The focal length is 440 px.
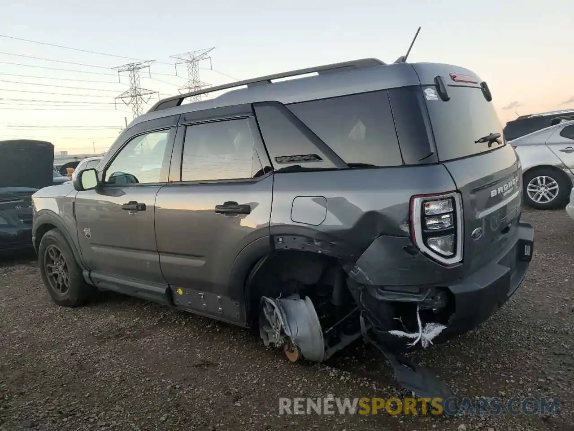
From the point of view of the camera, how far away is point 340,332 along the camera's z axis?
3010 millimetres

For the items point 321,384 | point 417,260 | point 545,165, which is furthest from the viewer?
point 545,165

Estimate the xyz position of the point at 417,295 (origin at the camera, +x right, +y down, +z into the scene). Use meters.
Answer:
(0.72, 0.44, 2.39)

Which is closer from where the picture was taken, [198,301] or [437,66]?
[437,66]

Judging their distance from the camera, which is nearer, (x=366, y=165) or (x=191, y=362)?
(x=366, y=165)

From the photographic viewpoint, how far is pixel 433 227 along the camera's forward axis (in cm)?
232

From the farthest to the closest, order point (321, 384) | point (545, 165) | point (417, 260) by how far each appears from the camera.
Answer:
1. point (545, 165)
2. point (321, 384)
3. point (417, 260)

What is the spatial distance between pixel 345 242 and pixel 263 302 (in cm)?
94

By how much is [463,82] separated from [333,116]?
3.24 ft

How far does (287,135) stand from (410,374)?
1703 millimetres

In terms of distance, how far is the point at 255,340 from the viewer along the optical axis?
3.63 m

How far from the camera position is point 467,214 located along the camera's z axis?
240cm

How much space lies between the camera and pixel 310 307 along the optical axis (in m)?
2.93

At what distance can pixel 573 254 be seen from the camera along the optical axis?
527cm

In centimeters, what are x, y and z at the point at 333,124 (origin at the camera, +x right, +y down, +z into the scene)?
(28, -56, 267)

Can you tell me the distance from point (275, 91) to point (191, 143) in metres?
0.88

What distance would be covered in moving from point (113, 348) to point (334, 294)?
2045 mm

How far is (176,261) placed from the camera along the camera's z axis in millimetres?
3467

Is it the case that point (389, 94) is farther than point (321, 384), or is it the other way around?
point (321, 384)

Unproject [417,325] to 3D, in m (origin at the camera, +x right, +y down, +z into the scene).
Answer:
(0.74, 0.63, 2.49)

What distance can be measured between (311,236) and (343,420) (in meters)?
1.09

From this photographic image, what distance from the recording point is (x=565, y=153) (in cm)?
769

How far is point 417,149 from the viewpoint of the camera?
2.39 m
